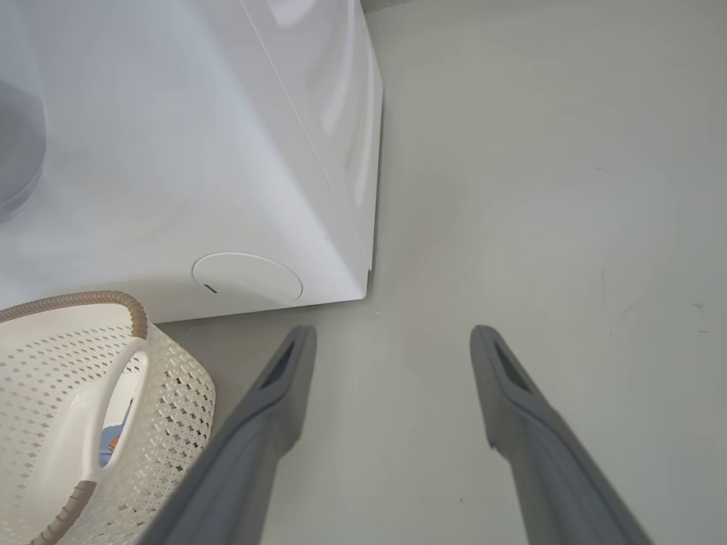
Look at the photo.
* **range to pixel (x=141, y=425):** 306 millimeters
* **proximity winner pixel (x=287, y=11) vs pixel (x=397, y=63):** Pixel (x=287, y=11)
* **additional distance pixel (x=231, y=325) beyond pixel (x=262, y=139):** 230 millimeters
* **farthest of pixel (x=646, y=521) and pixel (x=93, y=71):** Pixel (x=646, y=521)
